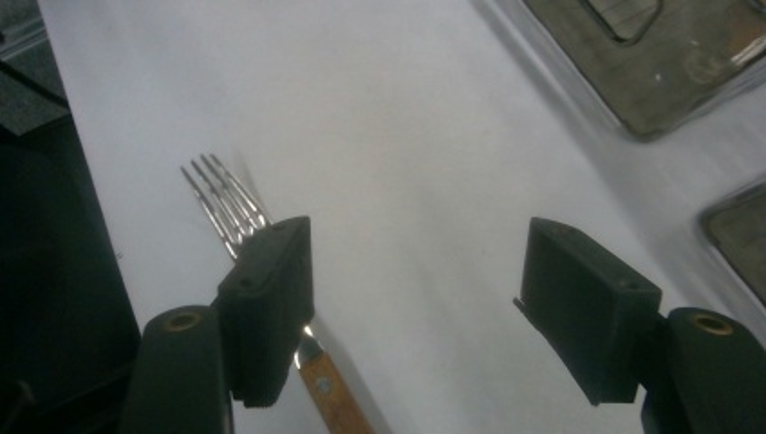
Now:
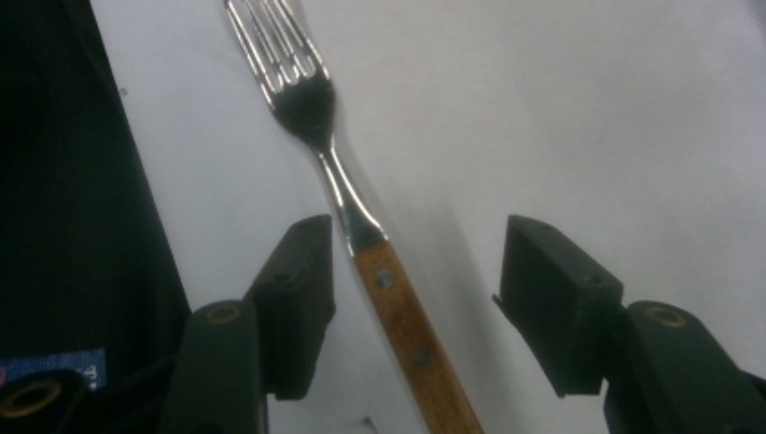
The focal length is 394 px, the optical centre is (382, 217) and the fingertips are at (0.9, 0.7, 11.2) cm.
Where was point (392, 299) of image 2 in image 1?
[331, 401]
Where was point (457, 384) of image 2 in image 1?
out of view
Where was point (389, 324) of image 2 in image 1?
[329, 422]
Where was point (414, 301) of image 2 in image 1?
[349, 401]
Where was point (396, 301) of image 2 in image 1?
[334, 402]
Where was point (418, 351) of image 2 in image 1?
out of view
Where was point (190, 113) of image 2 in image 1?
[171, 268]
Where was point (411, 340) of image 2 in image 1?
[348, 433]
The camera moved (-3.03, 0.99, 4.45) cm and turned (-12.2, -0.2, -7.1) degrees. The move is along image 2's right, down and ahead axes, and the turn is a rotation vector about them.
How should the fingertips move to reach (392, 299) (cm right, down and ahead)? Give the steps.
Same point in image 1: (331, 401)
Lens distortion: small
Without the rotation = (331, 401) rotated by (12.2, 0.2, 7.1) degrees = (320, 300)
Shift in x = 320 - 392 = -72 px
Pixels from centre = 320 - 382 = -62 px
Depth = (focal length · move right - pixels from centre · move ahead) / shift = (394 · (-3.03) - (-62) · 4.45) / (-72) = (-1193.82 - (-275.9)) / (-72) = -917.92 / (-72) = 12.7 cm
Right of the camera = (x - centre x) · depth / focal length = (392 - 382) · 12.7 / 394 = 0.3 cm
Down from the camera = (y - centre y) · depth / focal length = (299 - 217) · 12.7 / 394 = 2.6 cm
Offset = (right, down, depth) - fingertips = (0.3, 2.6, 12.7) - (0.9, 0.7, 11.2) = (-0.6, 1.9, 1.5) cm
Between the fingers? no
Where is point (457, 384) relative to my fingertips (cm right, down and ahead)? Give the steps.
Same point in image 1: out of view, so can't triangulate
Depth by eye ≈ 12.5 cm
Right of the camera = (x - centre x) · depth / focal length = (457 - 382) · 12.5 / 394 = 2.4 cm
Down from the camera = (y - centre y) · depth / focal length = (384 - 217) · 12.5 / 394 = 5.3 cm
Offset = (right, down, depth) - fingertips = (2.4, 5.3, 12.5) - (0.9, 0.7, 11.2) = (1.5, 4.6, 1.3) cm
Between the fingers? no
